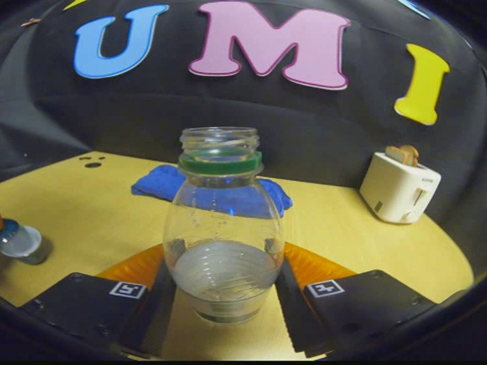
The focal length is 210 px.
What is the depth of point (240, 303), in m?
0.096
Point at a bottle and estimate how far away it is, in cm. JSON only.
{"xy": [224, 236], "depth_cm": 9.0}
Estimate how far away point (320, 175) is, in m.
0.577
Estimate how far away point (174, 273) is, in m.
0.097
